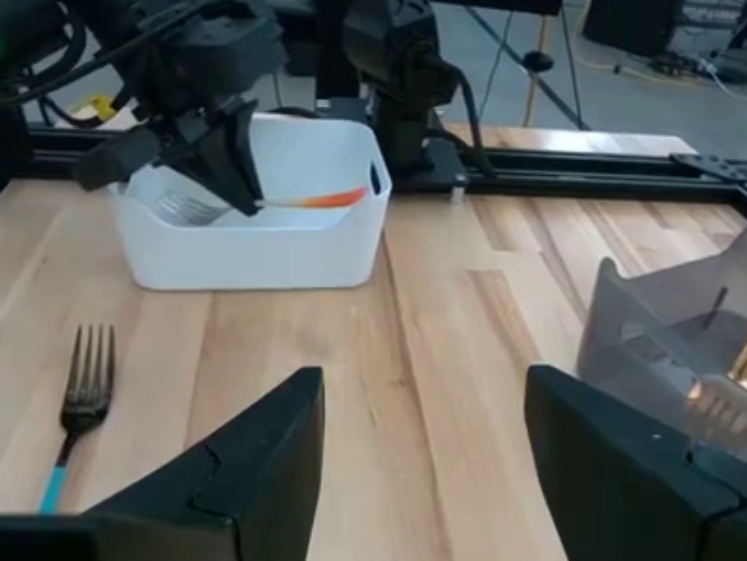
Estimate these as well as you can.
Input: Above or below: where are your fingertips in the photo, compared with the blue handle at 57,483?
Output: Above.
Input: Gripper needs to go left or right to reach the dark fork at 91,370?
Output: Left.
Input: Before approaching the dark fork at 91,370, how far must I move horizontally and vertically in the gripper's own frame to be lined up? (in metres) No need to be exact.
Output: 0.18 m left; 0.12 m down.
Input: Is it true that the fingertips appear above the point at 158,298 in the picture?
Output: No.
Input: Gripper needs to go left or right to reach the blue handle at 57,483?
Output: Left.
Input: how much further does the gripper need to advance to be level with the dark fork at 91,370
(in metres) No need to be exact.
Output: 0.23 m.
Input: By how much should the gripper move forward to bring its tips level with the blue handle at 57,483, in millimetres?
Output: 154 mm.
